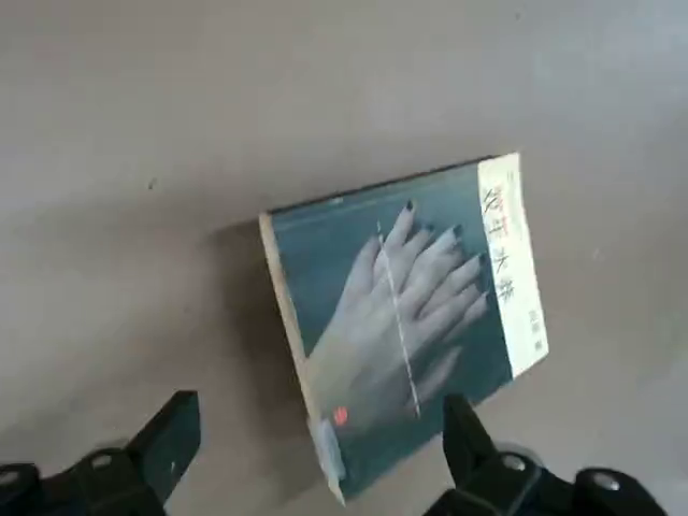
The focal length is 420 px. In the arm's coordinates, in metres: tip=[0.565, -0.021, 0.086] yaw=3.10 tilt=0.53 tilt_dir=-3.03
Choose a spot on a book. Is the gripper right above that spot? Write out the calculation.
Book: pixel (403, 317)
Spot straight below the gripper: (252, 347)
Offset right in the picture ≈ 0.086 m
Offset up in the picture ≈ 0.014 m
Picture right, in the arm's axes = (cos(yaw), sin(yaw)) = (cos(3.10), sin(3.10)) = (-0.999, 0.042)
Picture up, in the arm's axes = (-sin(yaw), cos(yaw)) = (-0.042, -0.999)
Move = offset right × picture right + offset up × picture up = 0.086 × (-0.999, 0.042) + 0.014 × (-0.042, -0.999) = (-0.087, -0.010) m
Goal = tip + move = (0.565, -0.021) + (-0.087, -0.010) = (0.478, -0.031) m
Distance to move = √((-0.087)² + (-0.010)²) = 0.088 m
Lined up (within 0.02 m)? 0.088 ≥ 0.02, so no
